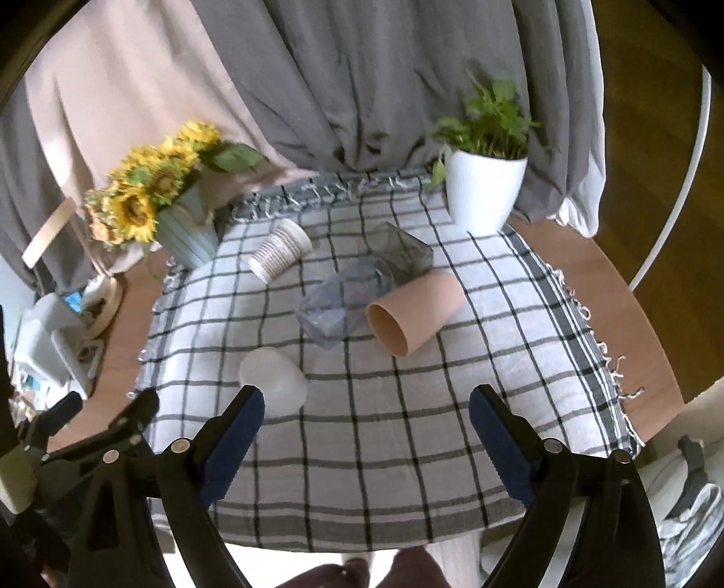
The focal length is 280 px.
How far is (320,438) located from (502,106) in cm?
47.8

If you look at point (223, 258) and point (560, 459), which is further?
point (223, 258)

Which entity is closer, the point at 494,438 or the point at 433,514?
the point at 494,438

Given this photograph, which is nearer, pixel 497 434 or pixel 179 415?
pixel 497 434

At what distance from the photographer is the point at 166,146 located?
12.66 inches

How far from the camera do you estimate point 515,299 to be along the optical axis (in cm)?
36.7

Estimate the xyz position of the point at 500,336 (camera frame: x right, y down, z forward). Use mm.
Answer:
(177, 34, 336)

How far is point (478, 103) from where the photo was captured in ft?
0.937

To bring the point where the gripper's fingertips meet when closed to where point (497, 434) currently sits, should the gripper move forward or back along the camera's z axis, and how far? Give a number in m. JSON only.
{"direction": "back", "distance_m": 0.051}

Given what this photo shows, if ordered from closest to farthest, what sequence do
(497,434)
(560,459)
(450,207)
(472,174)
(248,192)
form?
(560,459)
(497,434)
(472,174)
(450,207)
(248,192)

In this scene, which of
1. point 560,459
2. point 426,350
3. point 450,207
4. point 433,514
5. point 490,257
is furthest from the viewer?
point 450,207

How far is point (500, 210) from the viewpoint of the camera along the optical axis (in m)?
0.414

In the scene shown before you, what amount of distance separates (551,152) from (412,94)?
26.9 centimetres

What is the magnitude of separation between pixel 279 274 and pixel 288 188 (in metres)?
0.230

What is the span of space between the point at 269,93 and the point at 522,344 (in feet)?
1.919

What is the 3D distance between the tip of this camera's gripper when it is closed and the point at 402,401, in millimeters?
189

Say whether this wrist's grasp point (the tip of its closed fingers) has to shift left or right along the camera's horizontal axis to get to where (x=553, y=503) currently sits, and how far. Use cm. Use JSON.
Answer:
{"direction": "right", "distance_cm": 4.5}

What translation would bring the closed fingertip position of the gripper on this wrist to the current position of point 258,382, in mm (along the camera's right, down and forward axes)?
(-111, 37, 135)

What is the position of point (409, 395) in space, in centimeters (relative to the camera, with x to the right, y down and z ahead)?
(5.0, 9.7, 30.6)

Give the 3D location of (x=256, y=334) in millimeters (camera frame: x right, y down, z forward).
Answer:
(-156, 35, 379)

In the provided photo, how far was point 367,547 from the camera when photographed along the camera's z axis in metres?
0.206

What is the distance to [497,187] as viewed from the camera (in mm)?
372

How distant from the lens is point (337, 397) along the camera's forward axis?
0.314 m

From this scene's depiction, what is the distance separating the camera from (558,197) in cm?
41.3

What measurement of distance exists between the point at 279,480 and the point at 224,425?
239mm

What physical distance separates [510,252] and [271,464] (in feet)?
1.550

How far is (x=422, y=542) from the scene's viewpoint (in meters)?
0.204
